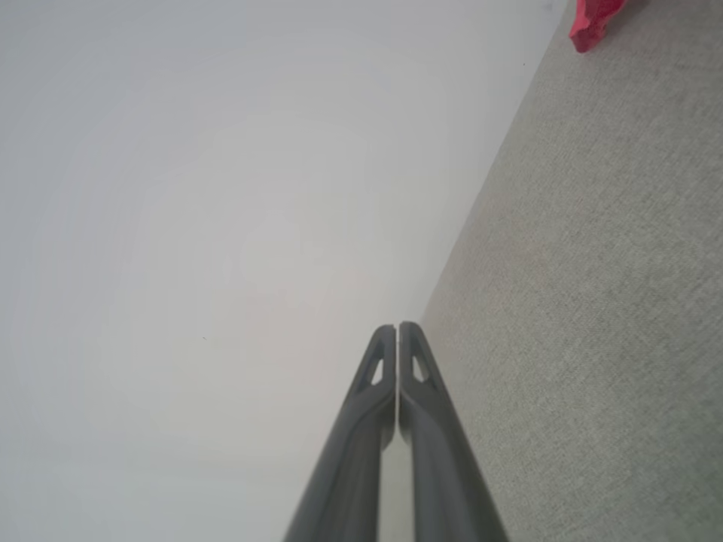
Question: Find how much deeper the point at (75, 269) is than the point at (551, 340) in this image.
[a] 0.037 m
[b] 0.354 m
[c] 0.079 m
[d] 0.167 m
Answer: b

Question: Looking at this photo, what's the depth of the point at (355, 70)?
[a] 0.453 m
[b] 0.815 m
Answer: a

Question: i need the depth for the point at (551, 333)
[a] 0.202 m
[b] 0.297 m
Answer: a

